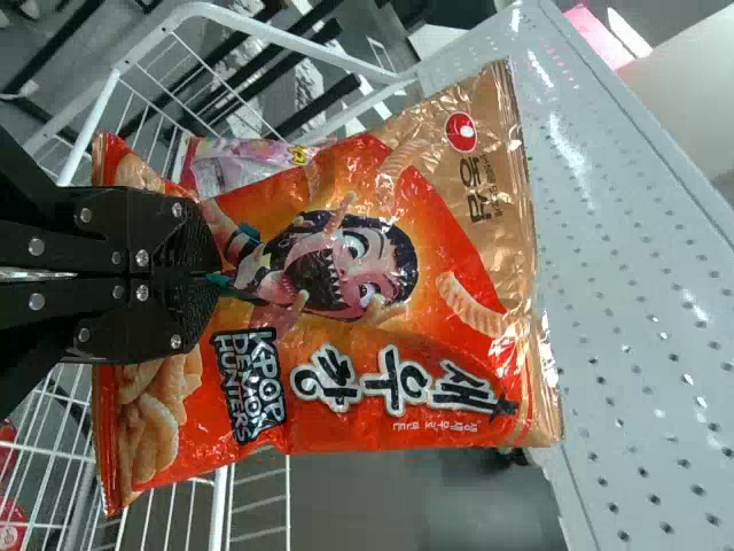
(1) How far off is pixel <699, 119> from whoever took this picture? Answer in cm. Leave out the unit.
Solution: 143.2
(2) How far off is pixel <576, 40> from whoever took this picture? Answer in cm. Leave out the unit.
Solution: 51.7
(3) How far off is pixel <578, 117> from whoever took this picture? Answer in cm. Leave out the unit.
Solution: 46.1
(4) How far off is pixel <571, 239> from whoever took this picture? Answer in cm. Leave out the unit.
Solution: 40.1
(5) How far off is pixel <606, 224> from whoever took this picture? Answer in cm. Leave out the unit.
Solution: 39.1
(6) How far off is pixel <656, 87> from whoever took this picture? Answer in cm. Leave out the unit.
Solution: 158.9
